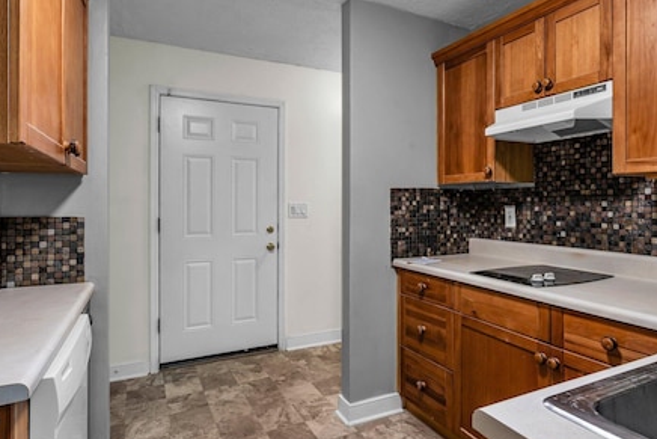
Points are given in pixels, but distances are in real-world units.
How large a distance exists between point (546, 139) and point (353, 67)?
111cm

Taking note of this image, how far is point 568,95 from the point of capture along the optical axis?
1.79m

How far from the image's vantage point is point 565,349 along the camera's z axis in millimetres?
1552

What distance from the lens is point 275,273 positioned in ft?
11.7

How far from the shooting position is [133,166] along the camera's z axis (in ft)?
10.2

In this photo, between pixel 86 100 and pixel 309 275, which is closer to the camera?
pixel 86 100

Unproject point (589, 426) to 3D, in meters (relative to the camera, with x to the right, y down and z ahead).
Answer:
(0.40, 0.31, 0.65)

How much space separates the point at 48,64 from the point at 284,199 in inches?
92.0

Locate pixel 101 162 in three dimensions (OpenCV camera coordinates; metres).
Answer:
(-1.00, -0.26, 1.96)

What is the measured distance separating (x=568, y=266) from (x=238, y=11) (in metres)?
2.40

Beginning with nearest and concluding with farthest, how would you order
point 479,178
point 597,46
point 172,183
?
point 597,46 → point 479,178 → point 172,183

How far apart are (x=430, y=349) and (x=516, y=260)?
0.75 m

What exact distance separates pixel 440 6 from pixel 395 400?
232cm

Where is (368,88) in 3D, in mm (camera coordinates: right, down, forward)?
(232, -751, 2422)

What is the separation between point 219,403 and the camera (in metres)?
2.68

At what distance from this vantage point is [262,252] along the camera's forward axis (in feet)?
11.5

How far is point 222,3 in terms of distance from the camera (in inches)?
99.5

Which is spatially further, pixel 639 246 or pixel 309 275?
pixel 309 275

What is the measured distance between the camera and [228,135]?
11.0ft

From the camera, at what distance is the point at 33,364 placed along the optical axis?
0.97m

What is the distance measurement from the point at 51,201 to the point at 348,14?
1.76 metres

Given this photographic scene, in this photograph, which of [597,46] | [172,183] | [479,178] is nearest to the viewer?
[597,46]
